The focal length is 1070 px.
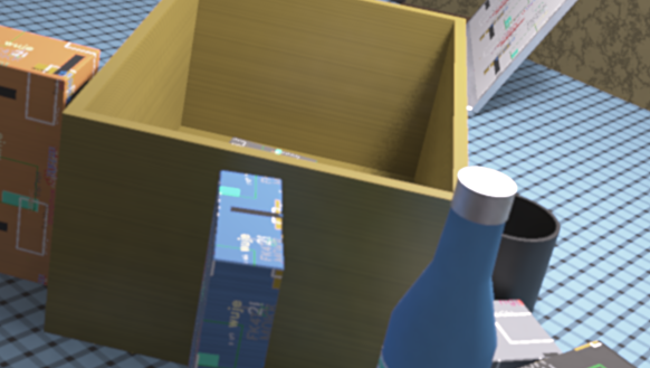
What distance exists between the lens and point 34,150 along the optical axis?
0.743 m

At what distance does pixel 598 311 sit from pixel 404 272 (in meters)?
0.293

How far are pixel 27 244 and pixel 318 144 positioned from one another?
0.365 meters

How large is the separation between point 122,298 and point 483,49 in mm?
755

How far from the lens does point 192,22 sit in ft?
3.303

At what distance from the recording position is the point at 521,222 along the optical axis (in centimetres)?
90.6

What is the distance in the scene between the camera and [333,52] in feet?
3.343

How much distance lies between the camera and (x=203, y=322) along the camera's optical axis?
0.560 m

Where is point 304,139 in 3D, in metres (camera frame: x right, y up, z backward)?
(-0.021, 0.044, -1.062)

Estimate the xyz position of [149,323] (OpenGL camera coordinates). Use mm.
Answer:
(-120, -96, -729)

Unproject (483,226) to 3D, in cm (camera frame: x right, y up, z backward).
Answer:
(8.0, -2.2, -54.6)

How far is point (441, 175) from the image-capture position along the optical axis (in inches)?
30.66

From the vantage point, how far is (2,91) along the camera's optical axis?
0.727 m

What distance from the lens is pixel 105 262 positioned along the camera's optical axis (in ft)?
2.332

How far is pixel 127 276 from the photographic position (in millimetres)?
714
